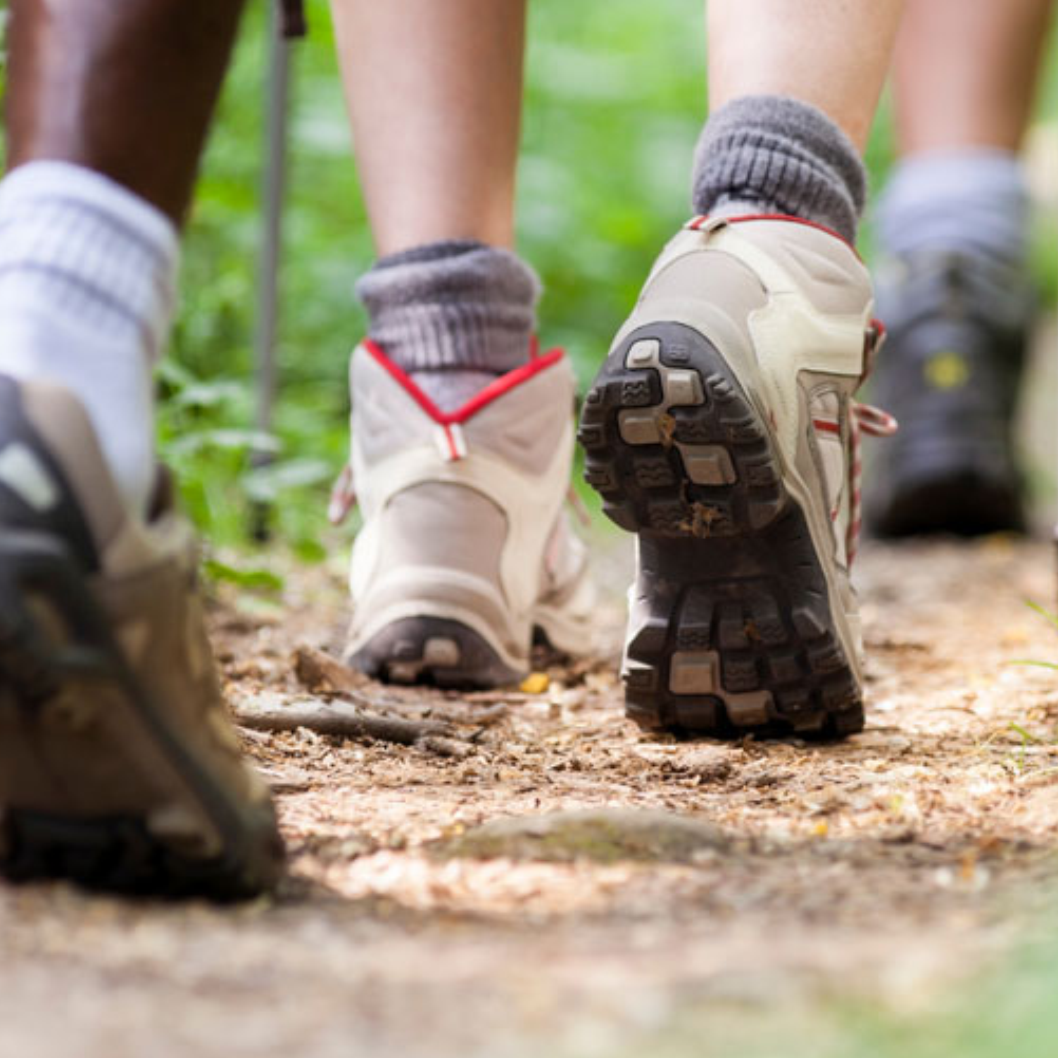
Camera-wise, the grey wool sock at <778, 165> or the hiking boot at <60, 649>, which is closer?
hiking boot
